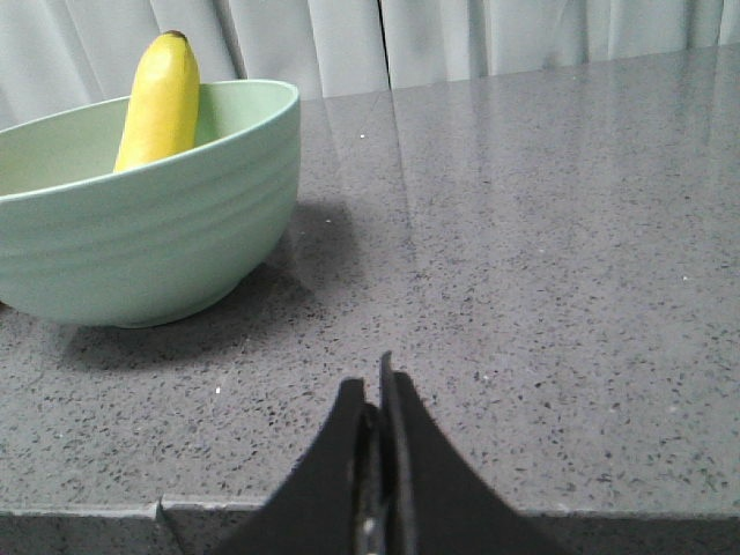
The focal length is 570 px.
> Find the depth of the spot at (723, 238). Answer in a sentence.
In camera coordinates, the spot at (723, 238) has a depth of 29.3 cm.
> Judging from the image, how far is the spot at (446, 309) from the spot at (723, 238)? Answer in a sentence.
The spot at (446, 309) and the spot at (723, 238) are 14.8 cm apart.
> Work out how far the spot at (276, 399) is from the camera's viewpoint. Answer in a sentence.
The distance from the camera to the spot at (276, 399) is 23.8 cm.
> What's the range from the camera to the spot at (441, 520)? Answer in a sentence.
From the lens, the spot at (441, 520) is about 6.7 cm away.
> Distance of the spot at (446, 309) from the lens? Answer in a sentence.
The spot at (446, 309) lies at roughly 27.6 cm from the camera.
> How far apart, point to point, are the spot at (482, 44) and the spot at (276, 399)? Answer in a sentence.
The distance separating the spot at (482, 44) and the spot at (276, 399) is roughly 60.8 cm.
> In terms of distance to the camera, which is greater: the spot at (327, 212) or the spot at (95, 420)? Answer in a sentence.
Of the spot at (327, 212) and the spot at (95, 420), the camera is farther from the spot at (327, 212).
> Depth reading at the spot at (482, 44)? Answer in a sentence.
From where the picture was taken, the spot at (482, 44) is about 71.4 cm away.
